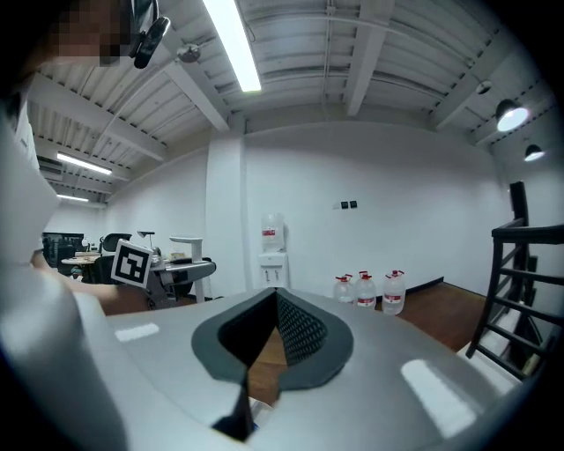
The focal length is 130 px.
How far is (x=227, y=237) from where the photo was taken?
1.568 meters

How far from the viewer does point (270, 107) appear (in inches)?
65.82

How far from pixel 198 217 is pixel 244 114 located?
5.845ft

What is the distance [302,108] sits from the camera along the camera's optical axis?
1.643 metres

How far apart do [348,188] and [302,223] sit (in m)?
0.750

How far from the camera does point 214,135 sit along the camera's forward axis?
1.713 m

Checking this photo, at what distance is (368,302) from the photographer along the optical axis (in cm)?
122.2

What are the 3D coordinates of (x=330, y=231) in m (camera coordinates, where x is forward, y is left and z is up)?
(1.594, -0.646, -0.105)

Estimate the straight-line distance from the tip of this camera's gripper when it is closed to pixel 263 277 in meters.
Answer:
1.403

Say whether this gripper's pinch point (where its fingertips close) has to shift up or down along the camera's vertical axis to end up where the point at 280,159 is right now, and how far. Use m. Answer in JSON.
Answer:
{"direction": "up", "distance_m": 0.924}

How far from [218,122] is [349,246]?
239.3 cm

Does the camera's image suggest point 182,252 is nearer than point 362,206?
No

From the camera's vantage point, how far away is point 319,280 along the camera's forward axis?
5.162ft

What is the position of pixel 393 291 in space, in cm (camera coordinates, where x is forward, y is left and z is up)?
(113.3, -130.7, -77.6)

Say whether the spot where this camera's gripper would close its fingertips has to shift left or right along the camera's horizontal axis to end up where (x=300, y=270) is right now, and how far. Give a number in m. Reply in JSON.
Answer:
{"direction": "right", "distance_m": 0.295}

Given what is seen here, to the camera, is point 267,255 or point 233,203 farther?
point 233,203

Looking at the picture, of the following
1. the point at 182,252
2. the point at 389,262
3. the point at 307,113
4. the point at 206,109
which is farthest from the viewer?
the point at 182,252

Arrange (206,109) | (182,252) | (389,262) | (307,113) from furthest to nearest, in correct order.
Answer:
1. (182,252)
2. (307,113)
3. (389,262)
4. (206,109)

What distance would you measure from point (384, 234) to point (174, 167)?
11.739 ft

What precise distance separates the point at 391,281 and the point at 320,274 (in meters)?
0.864

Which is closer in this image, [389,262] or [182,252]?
[389,262]

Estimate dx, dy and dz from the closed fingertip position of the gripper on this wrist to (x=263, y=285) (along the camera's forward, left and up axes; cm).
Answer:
(128.7, 15.1, -64.7)

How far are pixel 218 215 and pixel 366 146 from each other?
223.6cm

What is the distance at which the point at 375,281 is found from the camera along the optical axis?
1441mm

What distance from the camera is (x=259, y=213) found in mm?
1751

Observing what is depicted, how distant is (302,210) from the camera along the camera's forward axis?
1665 millimetres

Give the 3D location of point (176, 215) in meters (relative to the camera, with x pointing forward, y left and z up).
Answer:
(1.965, 1.738, 0.128)
